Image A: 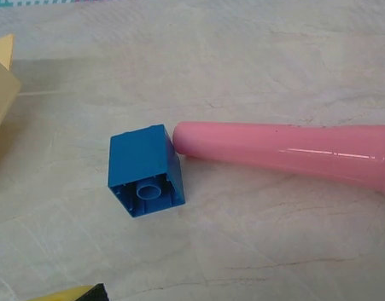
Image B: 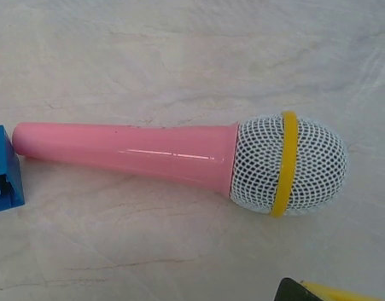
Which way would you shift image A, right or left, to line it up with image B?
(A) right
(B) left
B

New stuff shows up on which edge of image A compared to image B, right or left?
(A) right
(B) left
B

